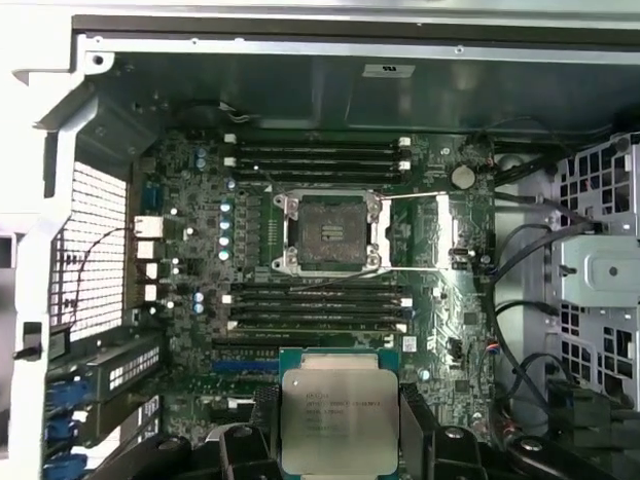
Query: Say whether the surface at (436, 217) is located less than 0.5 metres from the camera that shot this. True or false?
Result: True
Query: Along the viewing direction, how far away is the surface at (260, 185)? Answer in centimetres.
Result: 35.6 centimetres
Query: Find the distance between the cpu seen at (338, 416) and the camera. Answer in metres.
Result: 0.148 metres
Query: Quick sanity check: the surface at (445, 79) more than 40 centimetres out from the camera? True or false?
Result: False
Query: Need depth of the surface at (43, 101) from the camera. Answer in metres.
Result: 0.208 metres
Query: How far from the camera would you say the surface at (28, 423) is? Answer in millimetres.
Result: 195 millimetres
